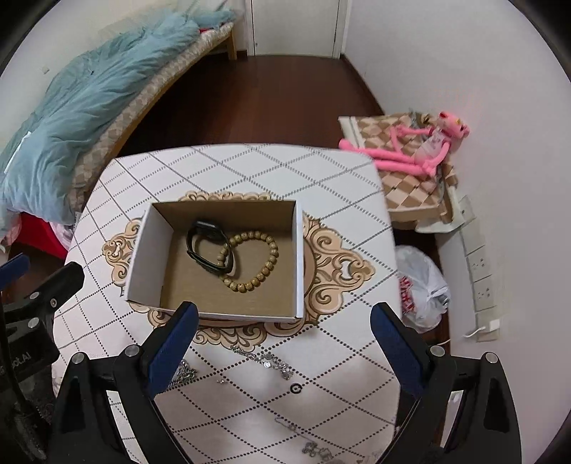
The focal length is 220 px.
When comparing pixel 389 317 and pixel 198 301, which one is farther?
pixel 198 301

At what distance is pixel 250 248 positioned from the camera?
0.276m

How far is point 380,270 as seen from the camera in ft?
0.878

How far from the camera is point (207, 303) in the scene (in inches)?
9.76

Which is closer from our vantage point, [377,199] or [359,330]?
[359,330]

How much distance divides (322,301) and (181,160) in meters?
0.331

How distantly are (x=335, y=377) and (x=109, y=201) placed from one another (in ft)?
1.533

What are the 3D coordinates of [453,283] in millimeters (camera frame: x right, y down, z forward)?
(569, 138, 567)

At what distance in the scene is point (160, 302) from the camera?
0.245 m

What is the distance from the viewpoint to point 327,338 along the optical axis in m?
0.234

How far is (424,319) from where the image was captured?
0.521 m

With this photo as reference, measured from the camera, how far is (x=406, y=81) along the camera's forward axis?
0.724 meters

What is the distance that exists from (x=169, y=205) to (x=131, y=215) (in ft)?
0.448

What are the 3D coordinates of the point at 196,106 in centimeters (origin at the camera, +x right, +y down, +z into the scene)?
(-57.8, -89.3, 116.1)

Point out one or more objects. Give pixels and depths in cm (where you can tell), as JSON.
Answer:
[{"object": "white plastic bag", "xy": [421, 289], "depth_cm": 51.7}, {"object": "small black ring", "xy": [295, 388]}, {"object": "wooden bead bracelet", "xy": [257, 261]}, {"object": "pink plush toy", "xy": [421, 146], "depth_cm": 58.4}, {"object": "black wristband", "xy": [207, 250], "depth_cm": 27.5}, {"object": "open cardboard box", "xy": [143, 257], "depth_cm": 21.2}]

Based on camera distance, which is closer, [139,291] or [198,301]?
[139,291]

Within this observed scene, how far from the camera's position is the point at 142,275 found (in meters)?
0.210

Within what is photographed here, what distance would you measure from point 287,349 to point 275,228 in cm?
14.7
